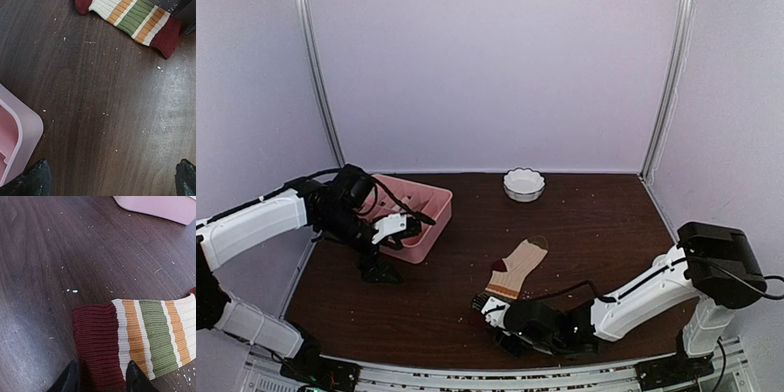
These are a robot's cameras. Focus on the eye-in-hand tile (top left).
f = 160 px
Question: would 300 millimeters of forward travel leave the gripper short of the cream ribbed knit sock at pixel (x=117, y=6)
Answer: No.

